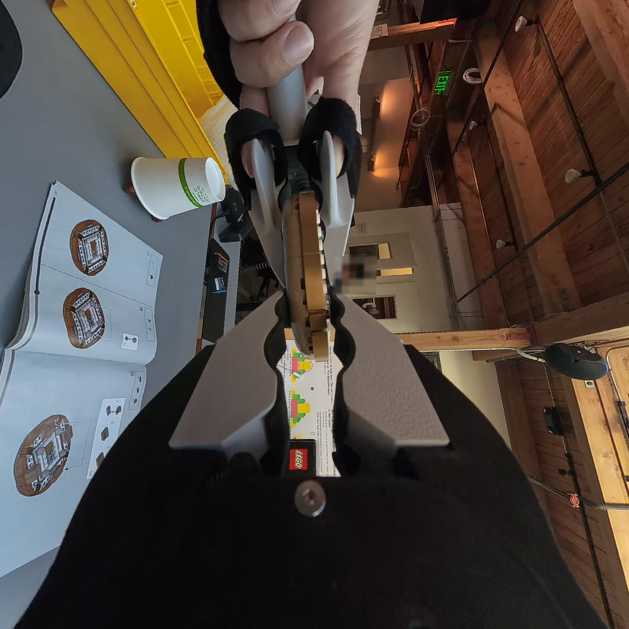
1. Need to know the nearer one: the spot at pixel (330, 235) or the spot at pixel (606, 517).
The spot at pixel (330, 235)
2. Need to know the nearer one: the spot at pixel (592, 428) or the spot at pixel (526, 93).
The spot at pixel (592, 428)
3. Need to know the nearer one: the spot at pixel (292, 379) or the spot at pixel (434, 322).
The spot at pixel (292, 379)
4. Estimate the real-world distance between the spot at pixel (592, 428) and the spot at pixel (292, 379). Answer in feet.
About 11 feet
